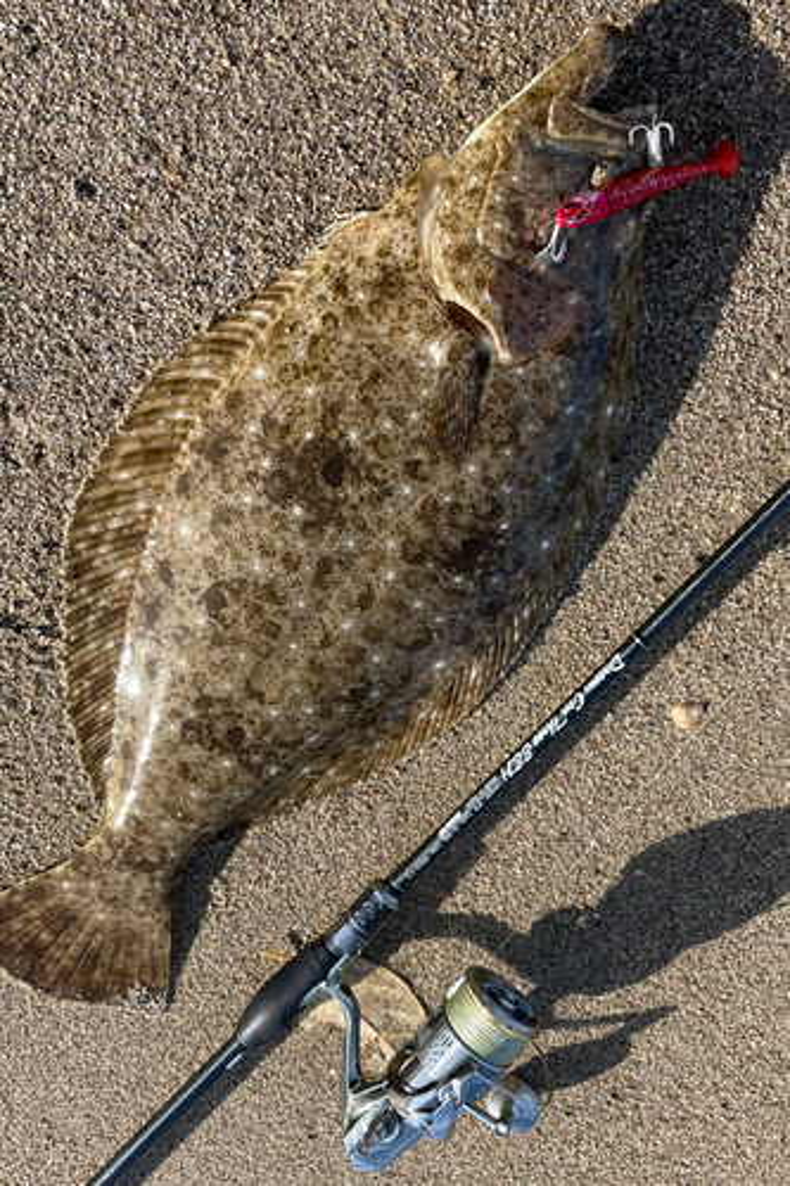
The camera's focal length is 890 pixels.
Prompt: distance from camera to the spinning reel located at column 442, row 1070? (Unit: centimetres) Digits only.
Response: 50.5

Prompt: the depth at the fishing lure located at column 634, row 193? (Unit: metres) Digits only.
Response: 0.430

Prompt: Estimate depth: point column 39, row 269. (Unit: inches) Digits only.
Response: 19.7

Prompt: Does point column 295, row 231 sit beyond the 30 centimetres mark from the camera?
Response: Yes

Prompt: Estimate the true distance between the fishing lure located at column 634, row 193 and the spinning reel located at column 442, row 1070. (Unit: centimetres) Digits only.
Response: 47.7

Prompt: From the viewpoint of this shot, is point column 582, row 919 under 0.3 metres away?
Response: No

